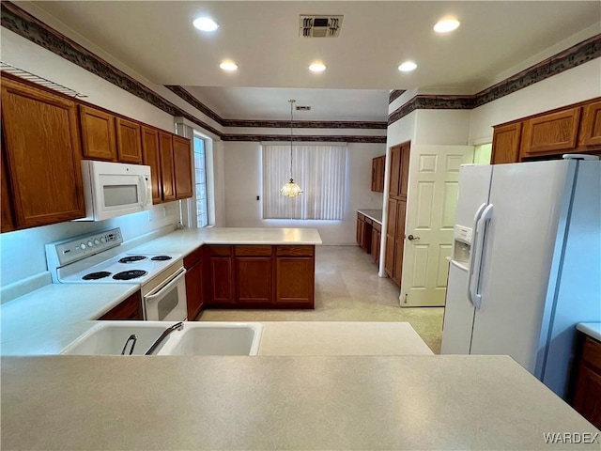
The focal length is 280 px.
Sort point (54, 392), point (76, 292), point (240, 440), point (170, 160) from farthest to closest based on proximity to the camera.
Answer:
point (170, 160), point (76, 292), point (54, 392), point (240, 440)

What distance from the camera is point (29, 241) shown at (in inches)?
69.0

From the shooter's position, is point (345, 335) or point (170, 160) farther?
point (170, 160)

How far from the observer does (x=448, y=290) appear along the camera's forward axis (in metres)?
2.42

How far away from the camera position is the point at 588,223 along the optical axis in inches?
58.3

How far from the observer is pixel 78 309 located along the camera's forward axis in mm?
1550

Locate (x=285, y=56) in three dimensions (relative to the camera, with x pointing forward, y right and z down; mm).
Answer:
(2420, -125, -1453)

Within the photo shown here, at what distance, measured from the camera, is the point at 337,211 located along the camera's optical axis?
6566mm

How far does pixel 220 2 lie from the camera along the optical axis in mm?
1670

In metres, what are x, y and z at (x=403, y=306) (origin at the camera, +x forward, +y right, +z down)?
(3.59, 1.31, 1.04)

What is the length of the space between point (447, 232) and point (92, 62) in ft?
12.9

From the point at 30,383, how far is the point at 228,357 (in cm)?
46

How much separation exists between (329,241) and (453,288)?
444 centimetres

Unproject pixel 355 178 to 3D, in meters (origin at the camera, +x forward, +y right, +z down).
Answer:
(6.50, 1.27, -1.10)

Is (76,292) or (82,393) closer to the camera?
(82,393)

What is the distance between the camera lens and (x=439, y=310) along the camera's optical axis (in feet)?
11.5

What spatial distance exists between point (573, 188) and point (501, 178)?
379mm

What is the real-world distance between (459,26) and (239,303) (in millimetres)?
3329

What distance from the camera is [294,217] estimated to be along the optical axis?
21.5 feet

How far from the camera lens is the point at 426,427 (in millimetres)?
582

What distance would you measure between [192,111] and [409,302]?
13.5 ft

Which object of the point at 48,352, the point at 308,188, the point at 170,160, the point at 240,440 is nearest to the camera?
the point at 240,440

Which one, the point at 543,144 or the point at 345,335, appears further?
the point at 543,144
